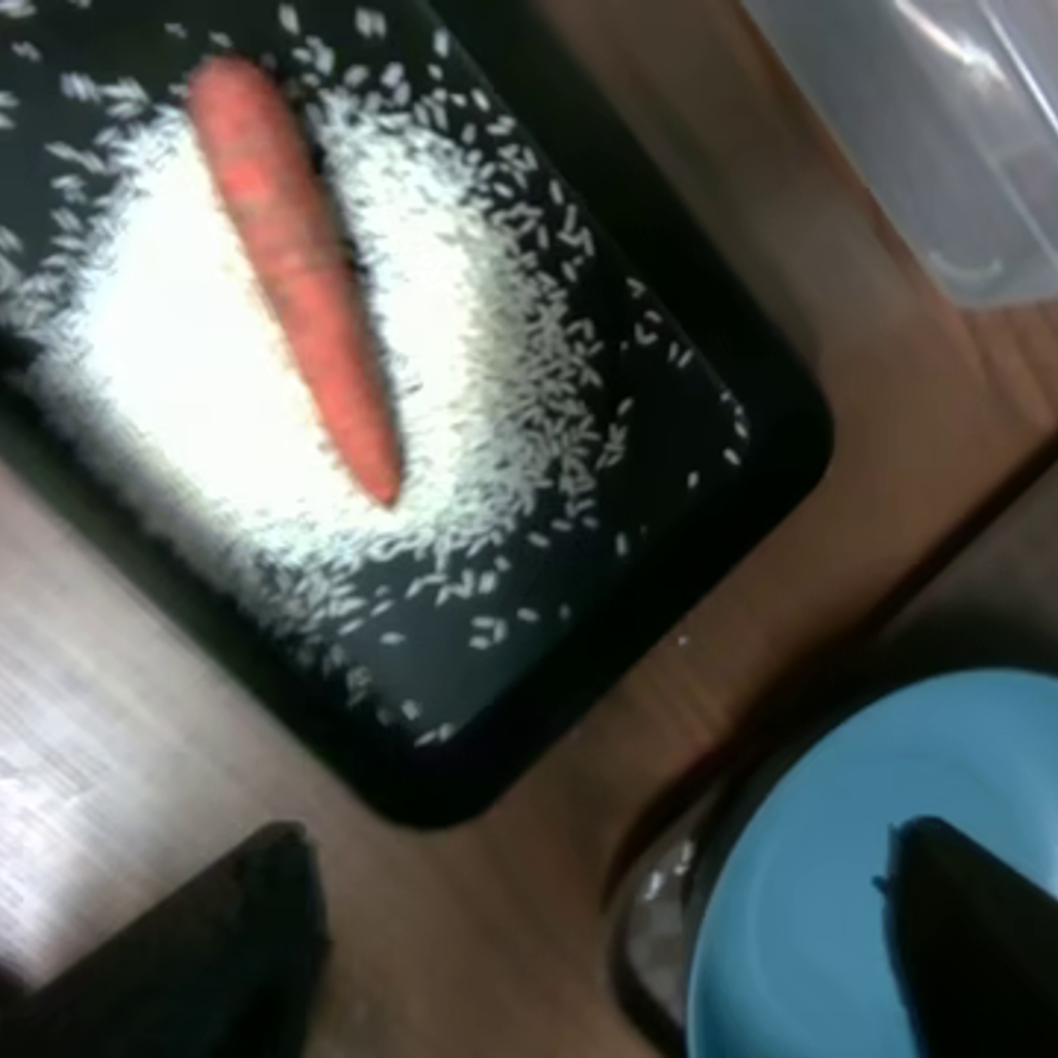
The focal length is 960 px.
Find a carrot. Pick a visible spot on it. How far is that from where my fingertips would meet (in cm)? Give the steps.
Where the fingertips would meet: pixel (585, 869), depth ≈ 9.5 cm
Carrot: pixel (251, 136), depth ≈ 25.4 cm
Ahead = object depth - fingertip depth = 25.4 - 9.5 = 15.9 cm
Right of the fingertips ≈ -9.1 cm
Down from the fingertips ≈ -13.9 cm
Distance = √(ahead² + right² + down²) = √(15.9² + (-9.1)² + (-13.9)²) = 23.0 cm
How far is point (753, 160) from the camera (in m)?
0.33
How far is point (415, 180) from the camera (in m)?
0.29
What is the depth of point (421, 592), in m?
0.30
